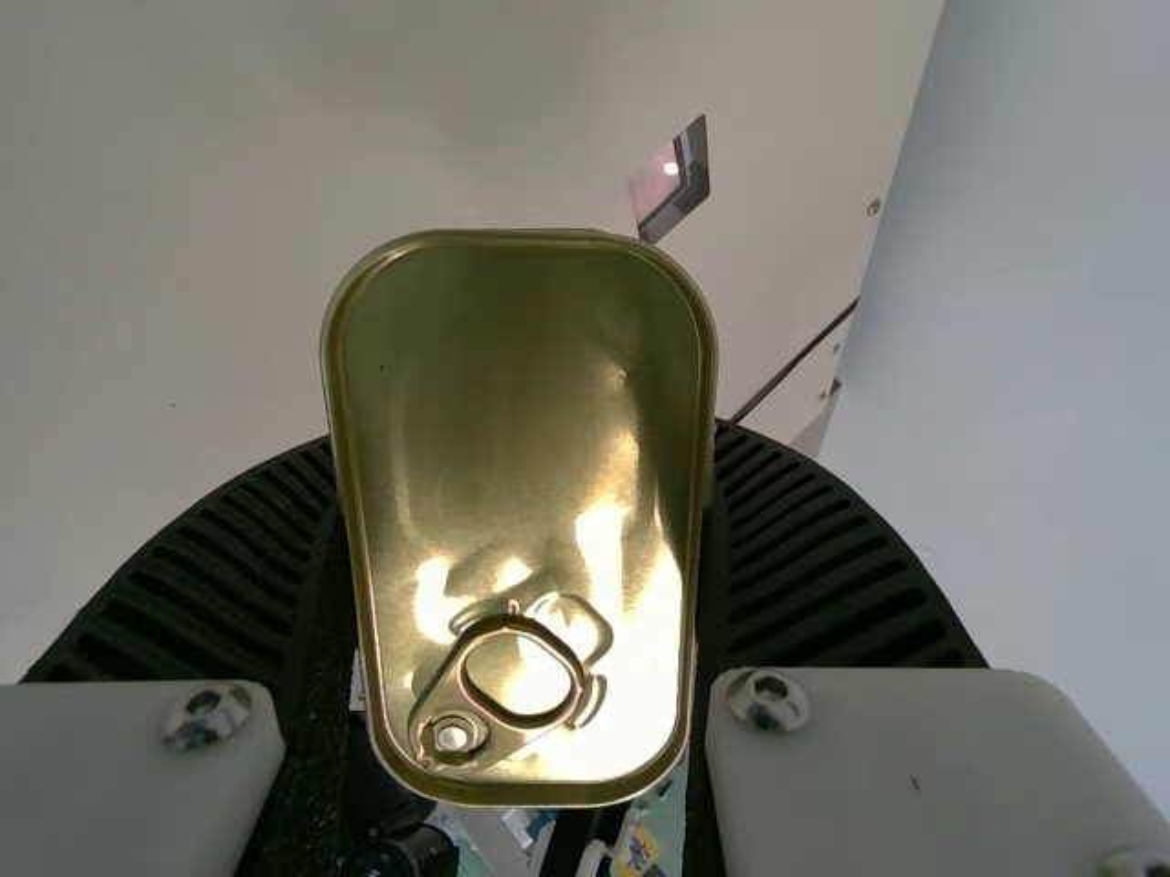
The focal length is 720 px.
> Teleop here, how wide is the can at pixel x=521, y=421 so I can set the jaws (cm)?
5.2 centimetres
